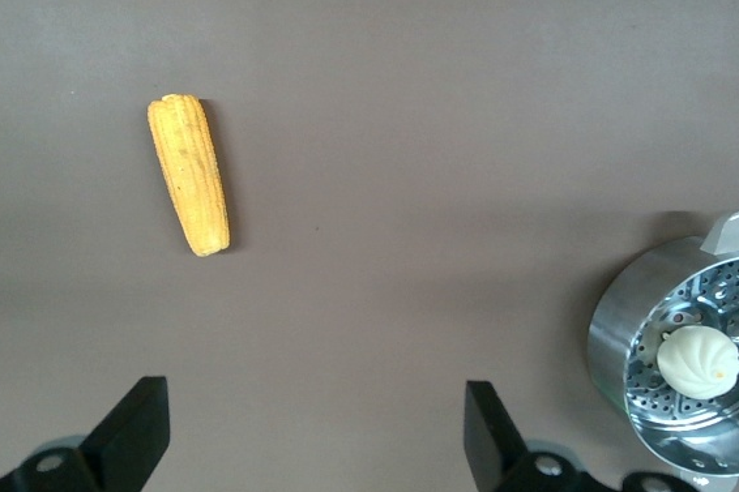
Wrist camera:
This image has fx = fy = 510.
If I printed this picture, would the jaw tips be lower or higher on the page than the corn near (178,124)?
lower

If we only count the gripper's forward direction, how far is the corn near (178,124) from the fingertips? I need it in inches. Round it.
12 in

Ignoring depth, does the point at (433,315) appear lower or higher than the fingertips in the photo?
higher

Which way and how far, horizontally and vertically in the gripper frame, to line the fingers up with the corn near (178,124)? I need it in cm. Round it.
15 cm to the left; 10 cm up

